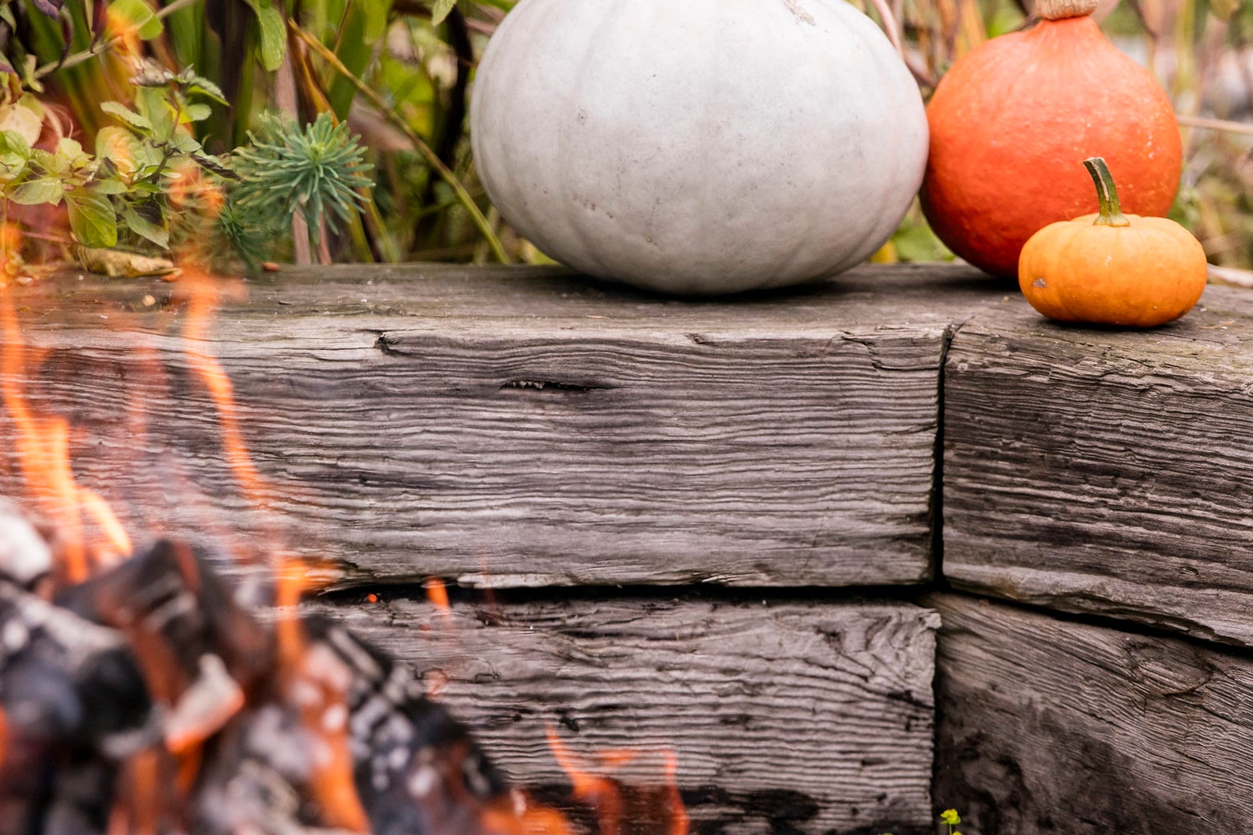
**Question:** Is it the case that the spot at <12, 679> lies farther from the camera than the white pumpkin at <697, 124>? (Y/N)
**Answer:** N.

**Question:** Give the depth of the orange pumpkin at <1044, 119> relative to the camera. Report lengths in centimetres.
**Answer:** About 151.8 centimetres.

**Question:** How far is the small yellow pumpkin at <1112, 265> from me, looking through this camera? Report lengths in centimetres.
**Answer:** About 141.5 centimetres.

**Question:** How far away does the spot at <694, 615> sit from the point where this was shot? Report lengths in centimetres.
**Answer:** About 144.8 centimetres.

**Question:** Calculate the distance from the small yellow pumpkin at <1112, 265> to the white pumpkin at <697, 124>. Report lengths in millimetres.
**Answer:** About 281 millimetres.

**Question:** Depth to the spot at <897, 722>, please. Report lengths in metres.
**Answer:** About 1.474 metres.

